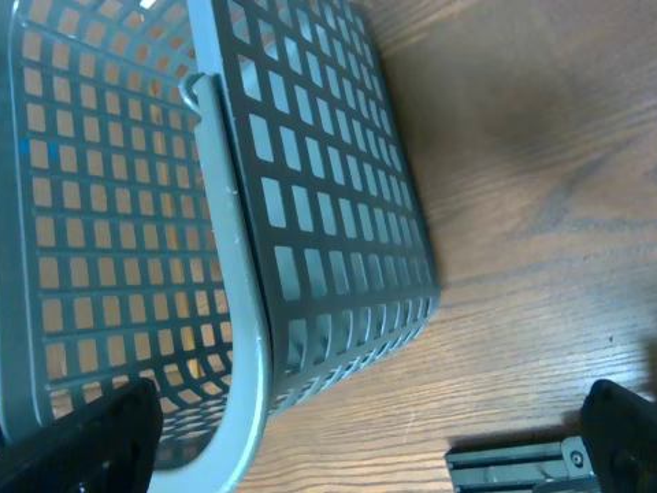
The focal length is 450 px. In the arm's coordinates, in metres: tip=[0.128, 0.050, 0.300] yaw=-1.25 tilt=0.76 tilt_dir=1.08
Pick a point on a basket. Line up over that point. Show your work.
Basket: at (204, 262)
Spot straight below the gripper: (578, 314)
Error right in the image ≈ -0.309 m
Error up in the image ≈ 0.041 m
Image right, in the arm's axes = (cos(yaw), sin(yaw)) = (cos(-1.25), sin(-1.25)) = (0.315, -0.949)
Image up, in the arm's axes = (-sin(yaw), cos(yaw)) = (0.949, 0.315)
Move = error right · image right + error up · image up = -0.309 · (0.315, -0.949) + 0.041 · (0.949, 0.315) = (-0.058, 0.306) m
New position = tip + move = (0.128, 0.050) + (-0.058, 0.306) = (0.070, 0.356) m
Distance to move = √((-0.058)² + 0.306²) = 0.311 m
Lined up already (within 0.02 m)? 0.311 ≥ 0.02, so no
